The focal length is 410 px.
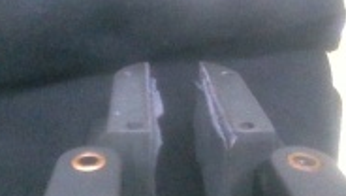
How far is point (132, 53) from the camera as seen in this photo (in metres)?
0.113

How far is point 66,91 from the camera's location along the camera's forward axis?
11.3cm

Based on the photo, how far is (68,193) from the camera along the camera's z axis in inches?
2.49

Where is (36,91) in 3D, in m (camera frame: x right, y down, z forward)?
(-0.038, -0.002, 0.111)

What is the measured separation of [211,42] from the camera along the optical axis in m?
0.115

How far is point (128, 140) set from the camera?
77 millimetres

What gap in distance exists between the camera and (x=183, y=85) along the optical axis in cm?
11.2

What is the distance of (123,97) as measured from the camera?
9.1 centimetres

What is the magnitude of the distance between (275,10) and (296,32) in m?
0.011

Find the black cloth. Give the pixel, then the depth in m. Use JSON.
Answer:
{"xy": [45, 36], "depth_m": 0.102}

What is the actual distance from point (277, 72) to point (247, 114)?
4.4 centimetres

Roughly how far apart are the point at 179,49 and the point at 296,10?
3.7 centimetres

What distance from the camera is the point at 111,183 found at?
6.6 cm

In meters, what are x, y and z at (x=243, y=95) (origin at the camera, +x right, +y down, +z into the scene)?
(0.015, -0.001, 0.092)
